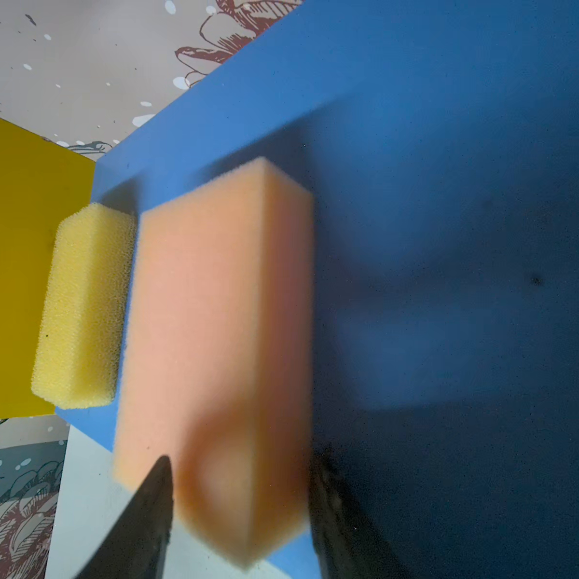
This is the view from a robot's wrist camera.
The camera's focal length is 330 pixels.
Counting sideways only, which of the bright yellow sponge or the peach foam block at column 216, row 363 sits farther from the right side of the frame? the bright yellow sponge
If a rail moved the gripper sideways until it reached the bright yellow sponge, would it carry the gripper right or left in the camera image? left
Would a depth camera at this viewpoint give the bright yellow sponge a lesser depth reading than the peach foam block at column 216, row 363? no
